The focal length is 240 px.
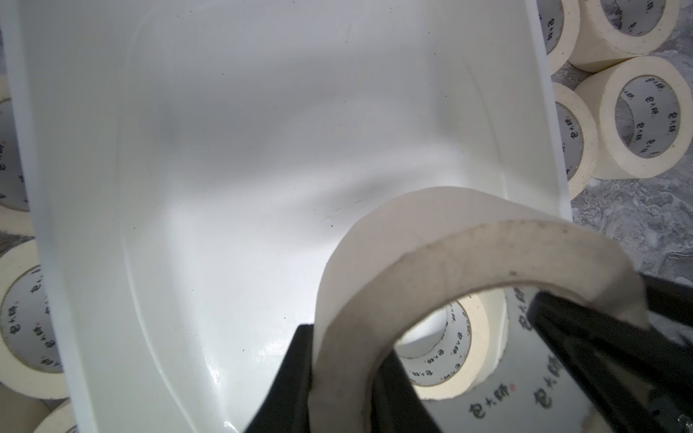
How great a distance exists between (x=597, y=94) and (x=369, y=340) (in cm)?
34.3

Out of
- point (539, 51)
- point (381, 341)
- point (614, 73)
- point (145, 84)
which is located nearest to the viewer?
point (381, 341)

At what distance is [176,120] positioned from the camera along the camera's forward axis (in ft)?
0.72

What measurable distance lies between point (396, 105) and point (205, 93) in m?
0.18

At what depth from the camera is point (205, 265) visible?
0.23m

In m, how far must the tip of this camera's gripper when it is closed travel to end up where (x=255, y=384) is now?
0.20

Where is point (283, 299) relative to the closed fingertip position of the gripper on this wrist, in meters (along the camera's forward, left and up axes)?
(0.139, 0.056, -0.036)

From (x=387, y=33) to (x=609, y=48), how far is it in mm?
223

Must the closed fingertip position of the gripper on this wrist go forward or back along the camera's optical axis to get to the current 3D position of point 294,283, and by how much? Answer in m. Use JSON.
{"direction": "forward", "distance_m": 0.140}

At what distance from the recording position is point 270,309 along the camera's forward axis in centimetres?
23.3

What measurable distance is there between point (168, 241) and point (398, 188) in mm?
222

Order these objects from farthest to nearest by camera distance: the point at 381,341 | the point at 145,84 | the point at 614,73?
the point at 614,73, the point at 145,84, the point at 381,341

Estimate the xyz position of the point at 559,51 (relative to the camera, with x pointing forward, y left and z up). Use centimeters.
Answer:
(23.2, -21.0, 13.6)

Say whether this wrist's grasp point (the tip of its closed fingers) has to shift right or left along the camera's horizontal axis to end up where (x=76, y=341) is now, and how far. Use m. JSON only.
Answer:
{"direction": "left", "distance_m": 0.150}

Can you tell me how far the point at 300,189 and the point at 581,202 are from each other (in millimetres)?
316

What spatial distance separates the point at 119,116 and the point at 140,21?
80mm

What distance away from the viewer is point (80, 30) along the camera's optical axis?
161mm

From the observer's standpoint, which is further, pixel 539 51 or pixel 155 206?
pixel 155 206

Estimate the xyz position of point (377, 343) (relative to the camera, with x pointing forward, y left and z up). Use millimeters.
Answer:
(63, -9, -34)

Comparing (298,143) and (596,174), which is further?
(596,174)

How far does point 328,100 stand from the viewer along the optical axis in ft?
0.78

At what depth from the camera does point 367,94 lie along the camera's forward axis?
0.794ft

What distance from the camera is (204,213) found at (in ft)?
0.74

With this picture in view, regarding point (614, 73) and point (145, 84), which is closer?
point (145, 84)

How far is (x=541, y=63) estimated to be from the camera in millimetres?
170

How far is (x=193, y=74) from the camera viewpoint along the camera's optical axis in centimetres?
22.2

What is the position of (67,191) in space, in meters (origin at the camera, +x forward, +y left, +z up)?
(0.143, 0.162, 0.006)
